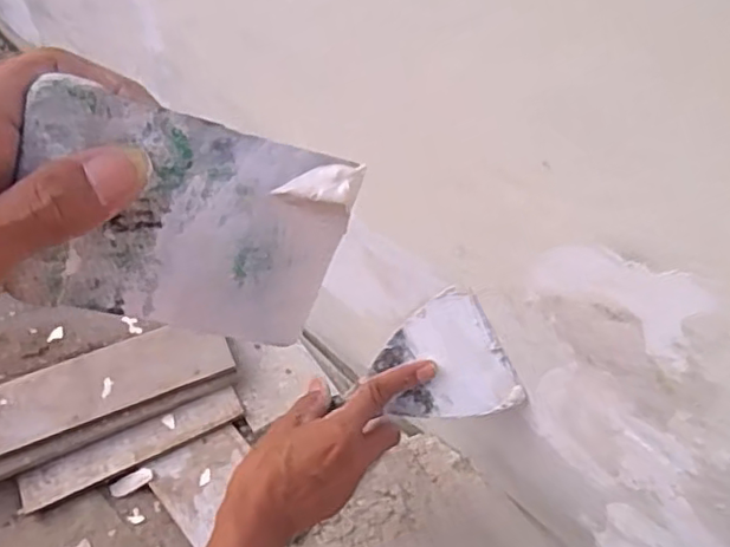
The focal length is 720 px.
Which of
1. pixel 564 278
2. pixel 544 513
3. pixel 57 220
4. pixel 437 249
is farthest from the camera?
pixel 544 513

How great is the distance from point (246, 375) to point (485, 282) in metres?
0.286

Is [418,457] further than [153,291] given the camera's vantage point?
Yes

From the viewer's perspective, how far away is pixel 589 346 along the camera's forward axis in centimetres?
44.7

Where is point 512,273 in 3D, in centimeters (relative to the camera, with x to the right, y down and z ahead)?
(9.4, 0.0, 46.1)

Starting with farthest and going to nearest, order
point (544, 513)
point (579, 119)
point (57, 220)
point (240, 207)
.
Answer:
point (544, 513) → point (579, 119) → point (240, 207) → point (57, 220)

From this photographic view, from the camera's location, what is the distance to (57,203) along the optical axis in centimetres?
21.0

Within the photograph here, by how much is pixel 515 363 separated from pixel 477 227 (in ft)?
0.338

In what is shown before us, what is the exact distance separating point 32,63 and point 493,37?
0.249 m

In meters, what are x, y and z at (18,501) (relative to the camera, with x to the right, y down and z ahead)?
(-0.298, 0.196, 0.612)

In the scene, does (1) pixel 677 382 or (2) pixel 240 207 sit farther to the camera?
(1) pixel 677 382

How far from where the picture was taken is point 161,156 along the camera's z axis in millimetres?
230

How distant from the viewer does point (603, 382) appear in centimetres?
45.4

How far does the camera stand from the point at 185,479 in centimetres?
61.4

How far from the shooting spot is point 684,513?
1.513 feet

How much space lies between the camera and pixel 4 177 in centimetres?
21.4

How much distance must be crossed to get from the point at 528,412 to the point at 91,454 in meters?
0.375

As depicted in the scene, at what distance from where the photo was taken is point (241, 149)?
0.768ft

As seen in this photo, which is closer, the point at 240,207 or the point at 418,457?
the point at 240,207

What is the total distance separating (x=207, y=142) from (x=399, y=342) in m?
0.312

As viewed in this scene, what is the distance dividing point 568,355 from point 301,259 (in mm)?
264

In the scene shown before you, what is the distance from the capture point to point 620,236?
39.2 cm

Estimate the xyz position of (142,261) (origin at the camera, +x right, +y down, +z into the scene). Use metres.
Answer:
(-0.077, -0.004, 0.248)
